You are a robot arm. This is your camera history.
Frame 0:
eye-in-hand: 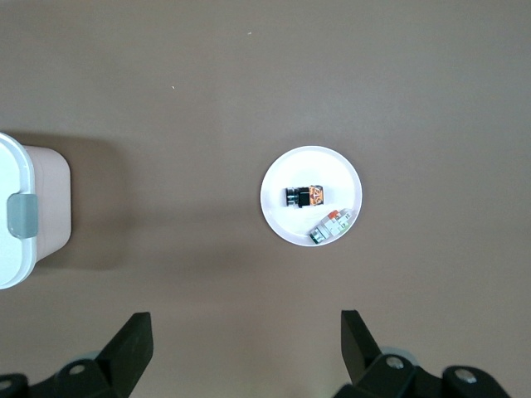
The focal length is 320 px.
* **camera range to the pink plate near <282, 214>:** 23.8 in.
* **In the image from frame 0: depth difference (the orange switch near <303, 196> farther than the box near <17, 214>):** 4.8 in.
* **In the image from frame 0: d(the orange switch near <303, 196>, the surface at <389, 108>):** 8.7 in.
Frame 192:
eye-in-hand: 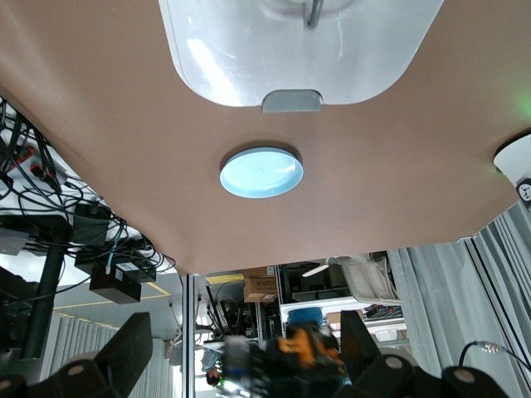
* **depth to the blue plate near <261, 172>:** 28.5 in.
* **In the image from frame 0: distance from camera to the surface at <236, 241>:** 24.3 in.
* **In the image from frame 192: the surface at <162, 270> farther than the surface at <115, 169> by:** 20.2 in.
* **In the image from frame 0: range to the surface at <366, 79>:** 22.4 in.
